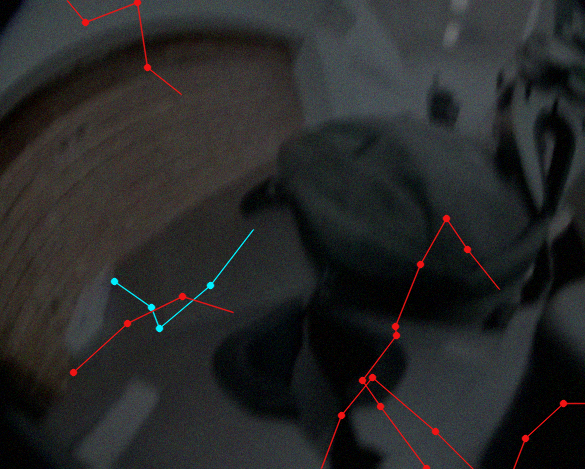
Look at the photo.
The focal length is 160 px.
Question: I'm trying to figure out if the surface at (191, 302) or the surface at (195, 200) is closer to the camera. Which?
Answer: the surface at (191, 302)

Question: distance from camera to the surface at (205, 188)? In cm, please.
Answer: approx. 55.6 centimetres

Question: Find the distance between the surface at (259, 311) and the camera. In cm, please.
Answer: approx. 17.0 centimetres

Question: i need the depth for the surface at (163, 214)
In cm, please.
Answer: approx. 46.8 centimetres

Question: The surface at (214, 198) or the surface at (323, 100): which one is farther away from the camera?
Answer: the surface at (323, 100)

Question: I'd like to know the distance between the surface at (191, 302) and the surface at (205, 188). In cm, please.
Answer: approx. 48.8 centimetres

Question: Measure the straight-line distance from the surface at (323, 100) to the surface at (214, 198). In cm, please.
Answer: approx. 79.5 centimetres

